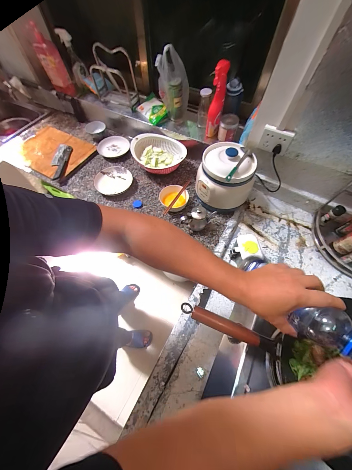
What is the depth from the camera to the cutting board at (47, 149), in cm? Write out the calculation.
Edge pixels: (24, 141), (80, 165)
Actual size across the line of sight ≈ 32.3 cm
Size in pixels = √((80 - 24)² + (165 - 141)²) = 61 px
Focal length ≈ 190 px
Distance = focal length × actual size / size in pixels = 190 × 32.3 / 61 = 100.6 cm
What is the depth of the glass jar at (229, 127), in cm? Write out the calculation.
Edge pixels: (230, 113), (226, 141)
Actual size across the line of sight ≈ 12.8 cm
Size in pixels = √((230 - 226)² + (141 - 113)²) = 28 px
Distance = focal length × actual size / size in pixels = 190 × 12.8 / 28 = 86.9 cm
